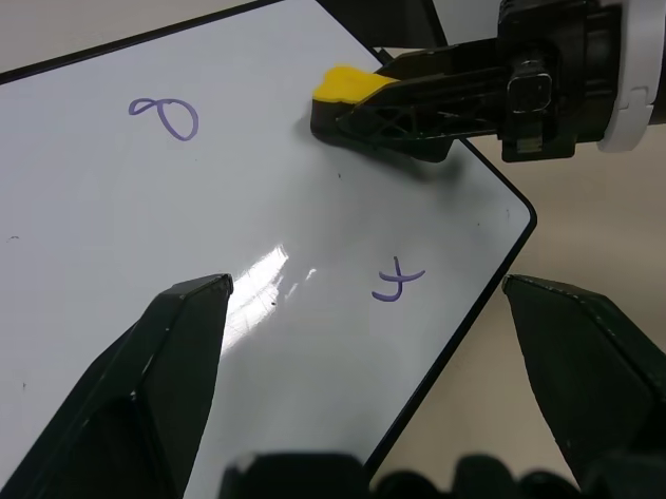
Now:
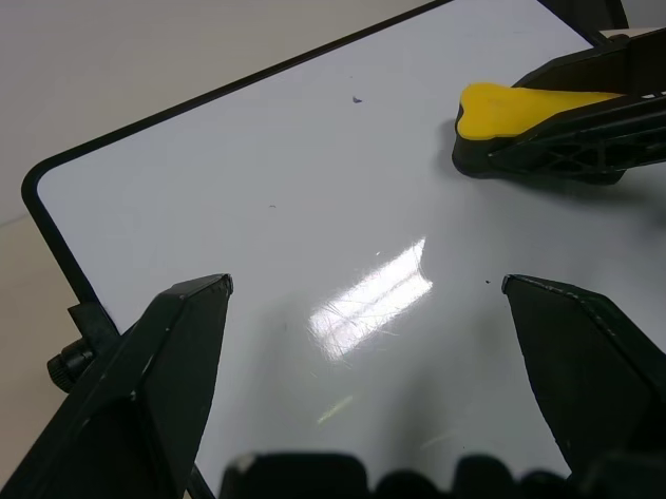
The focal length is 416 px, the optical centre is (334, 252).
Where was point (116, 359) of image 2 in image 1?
on the gripper
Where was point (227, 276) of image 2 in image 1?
on the gripper
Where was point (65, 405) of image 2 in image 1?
on the gripper
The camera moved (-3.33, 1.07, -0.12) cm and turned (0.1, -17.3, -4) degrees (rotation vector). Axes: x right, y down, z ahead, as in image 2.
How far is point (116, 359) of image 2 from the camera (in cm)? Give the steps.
Same point in image 1: it moves with the camera, so can't triangulate
Depth ≈ 6.3 cm
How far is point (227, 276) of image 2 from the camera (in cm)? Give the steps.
Same point in image 1: it moves with the camera, so can't triangulate
Depth ≈ 10.3 cm
